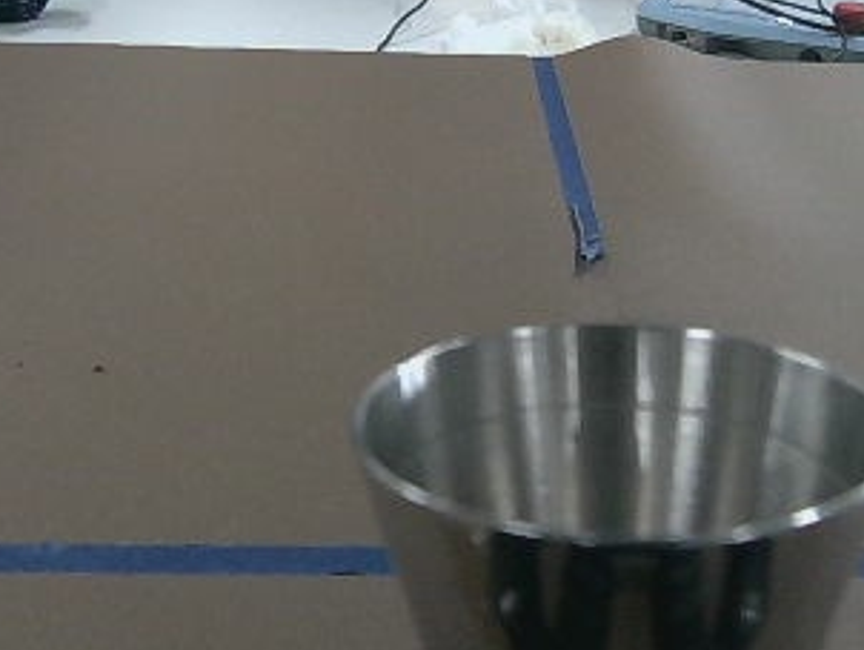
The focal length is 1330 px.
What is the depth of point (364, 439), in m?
0.167
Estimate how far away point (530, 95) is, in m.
0.612
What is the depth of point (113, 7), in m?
1.133
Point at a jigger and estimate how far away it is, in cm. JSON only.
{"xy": [627, 513], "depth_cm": 19.0}
